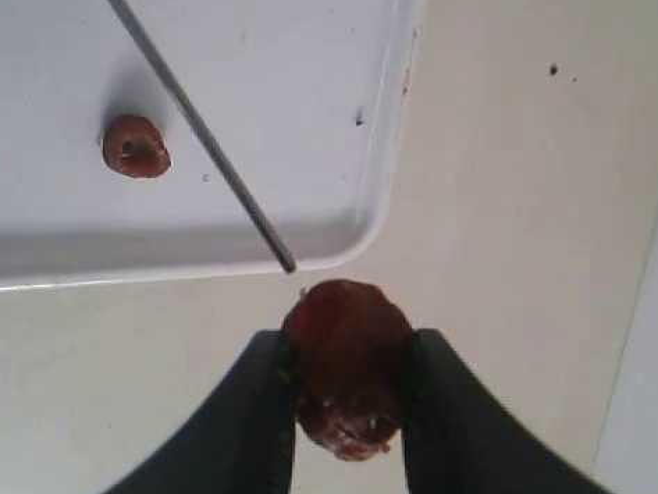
### which is nearer, the wrinkled red-brown date at x=345, y=377 or point x=578, y=274
The wrinkled red-brown date at x=345, y=377 is the nearer one.

### Q: distance between the skewer at x=164, y=78 and the wrinkled red-brown date at x=345, y=377?
It's about 18.2 cm.

### which one is more distant point x=103, y=270 or point x=593, y=267
point x=593, y=267

### Is the skewer at x=164, y=78 farther from the camera than point x=547, y=49? (yes/no)
no

### Estimate how far point x=547, y=49 lies from point x=408, y=309 in the physical scene.
About 15.2 cm apart.

